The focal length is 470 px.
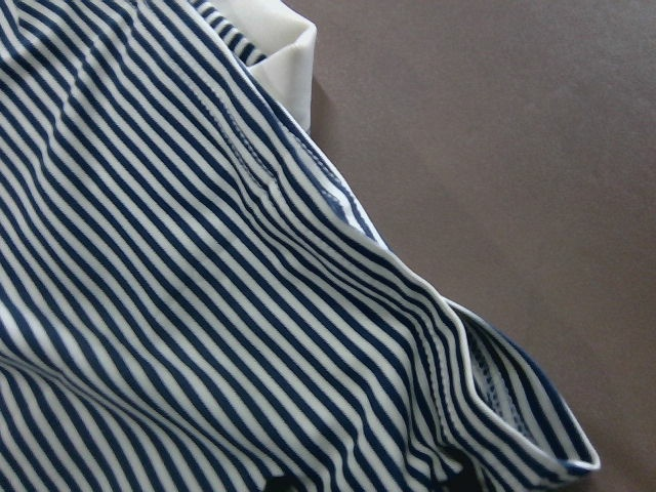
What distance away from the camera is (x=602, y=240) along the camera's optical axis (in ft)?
0.535

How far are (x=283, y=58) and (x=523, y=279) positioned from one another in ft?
0.372

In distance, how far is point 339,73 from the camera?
190 mm

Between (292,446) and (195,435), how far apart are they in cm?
3.3

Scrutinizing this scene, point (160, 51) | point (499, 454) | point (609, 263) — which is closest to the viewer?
point (499, 454)

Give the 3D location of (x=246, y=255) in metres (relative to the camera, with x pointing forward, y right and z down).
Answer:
(0.171, -0.030, 0.004)

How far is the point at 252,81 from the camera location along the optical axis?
0.553 feet

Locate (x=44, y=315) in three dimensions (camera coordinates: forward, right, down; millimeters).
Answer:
(167, -101, 25)

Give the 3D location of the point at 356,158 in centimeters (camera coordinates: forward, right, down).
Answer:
(18.0, 1.0, -3.3)

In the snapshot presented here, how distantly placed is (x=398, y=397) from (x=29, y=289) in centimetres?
13.9

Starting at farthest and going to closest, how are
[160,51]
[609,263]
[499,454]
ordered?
[160,51], [609,263], [499,454]

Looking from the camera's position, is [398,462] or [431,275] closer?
[398,462]

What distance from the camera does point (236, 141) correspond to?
0.171 meters

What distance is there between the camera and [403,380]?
153mm

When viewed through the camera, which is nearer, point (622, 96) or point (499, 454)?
point (499, 454)

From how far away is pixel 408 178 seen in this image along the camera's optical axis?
0.577ft

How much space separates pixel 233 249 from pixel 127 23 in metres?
0.103

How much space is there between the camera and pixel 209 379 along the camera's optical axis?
15.8cm

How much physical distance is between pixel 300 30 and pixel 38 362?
0.488ft

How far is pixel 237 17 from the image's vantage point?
0.186m

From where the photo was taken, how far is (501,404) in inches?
5.84

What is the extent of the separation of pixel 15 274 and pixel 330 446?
0.132 meters
